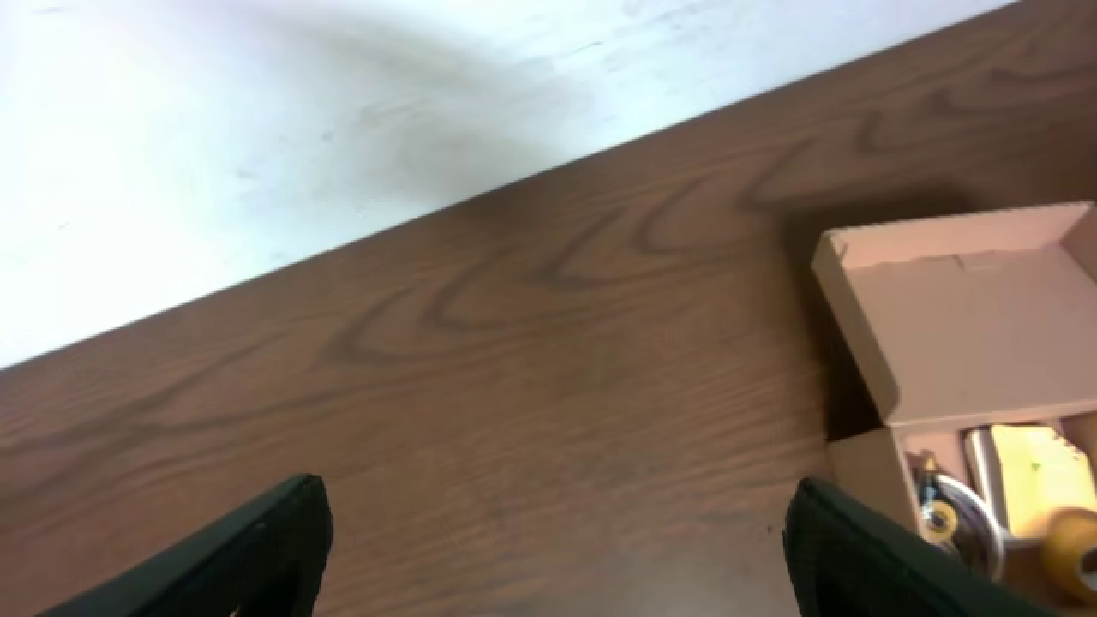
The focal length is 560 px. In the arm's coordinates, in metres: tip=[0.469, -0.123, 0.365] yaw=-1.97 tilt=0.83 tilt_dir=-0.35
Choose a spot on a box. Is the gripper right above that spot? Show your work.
Box: pixel (962, 292)
Where the gripper would land: (573, 520)
Gap right in the picture ~ 0.289 m
Gap up in the picture ~ 0.157 m
Picture right, in the arm's axes = (cos(yaw), sin(yaw)) = (cos(-1.97), sin(-1.97)) = (-0.389, -0.921)
Picture up, in the arm's axes = (-sin(yaw), cos(yaw)) = (0.921, -0.389)
Move = gap right * picture right + gap up * picture up = 0.289 * (-0.389, -0.921) + 0.157 * (0.921, -0.389) = (0.032, -0.327) m
New position = tip + move = (0.469, -0.123) + (0.032, -0.327) = (0.501, -0.450) m
Distance to move = sqrt(0.032**2 + (-0.327)**2) = 0.329 m
Lined up (within 0.02 m)? 0.329 >= 0.02, so no
